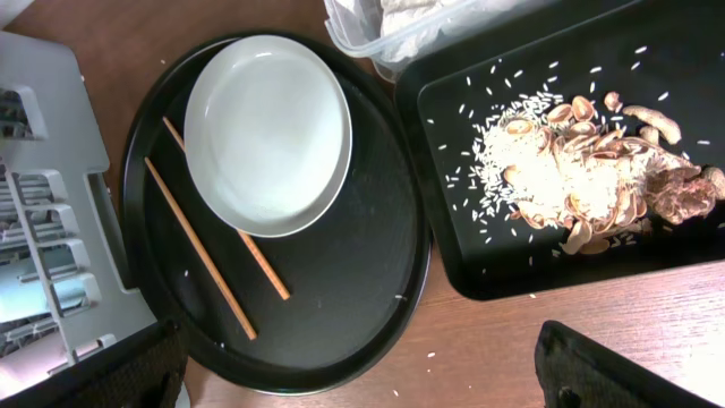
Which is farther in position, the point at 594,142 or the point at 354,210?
the point at 354,210

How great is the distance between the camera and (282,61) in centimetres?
35.3

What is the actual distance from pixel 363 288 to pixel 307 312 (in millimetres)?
69

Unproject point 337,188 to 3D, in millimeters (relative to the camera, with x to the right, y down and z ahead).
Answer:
(-20, -13, 337)

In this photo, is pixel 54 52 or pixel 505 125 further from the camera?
pixel 54 52

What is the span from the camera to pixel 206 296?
422mm

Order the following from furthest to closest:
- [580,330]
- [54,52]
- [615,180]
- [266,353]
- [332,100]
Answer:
[54,52]
[266,353]
[332,100]
[580,330]
[615,180]

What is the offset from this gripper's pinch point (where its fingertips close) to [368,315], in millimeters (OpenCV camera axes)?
(9, 73, 256)

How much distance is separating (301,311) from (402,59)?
259 millimetres

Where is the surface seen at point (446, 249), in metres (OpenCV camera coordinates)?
(0.072, 0.039, 0.304)

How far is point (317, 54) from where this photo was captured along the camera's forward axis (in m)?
0.331

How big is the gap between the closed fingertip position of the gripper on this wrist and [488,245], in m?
0.238

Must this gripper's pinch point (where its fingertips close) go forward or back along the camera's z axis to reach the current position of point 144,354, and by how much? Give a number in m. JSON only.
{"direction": "back", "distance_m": 0.017}

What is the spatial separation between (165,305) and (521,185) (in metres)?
0.414

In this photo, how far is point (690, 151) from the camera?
0.823ft

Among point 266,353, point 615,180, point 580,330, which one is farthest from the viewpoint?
point 266,353

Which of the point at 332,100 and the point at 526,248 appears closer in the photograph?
the point at 526,248

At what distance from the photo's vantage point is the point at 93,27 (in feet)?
1.469

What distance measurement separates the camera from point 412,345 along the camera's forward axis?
341 millimetres

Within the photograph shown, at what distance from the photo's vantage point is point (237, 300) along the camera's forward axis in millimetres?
407

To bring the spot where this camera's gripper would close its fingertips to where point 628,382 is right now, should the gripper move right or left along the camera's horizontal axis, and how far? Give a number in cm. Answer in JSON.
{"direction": "right", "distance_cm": 4.7}

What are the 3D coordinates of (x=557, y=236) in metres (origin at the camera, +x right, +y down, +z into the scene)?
(0.156, 0.026, 0.287)

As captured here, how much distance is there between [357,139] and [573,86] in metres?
0.177

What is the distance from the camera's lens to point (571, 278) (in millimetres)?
270

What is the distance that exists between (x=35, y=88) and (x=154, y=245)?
218 mm

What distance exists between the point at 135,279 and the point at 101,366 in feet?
1.425

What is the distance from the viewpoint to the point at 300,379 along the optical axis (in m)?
0.383
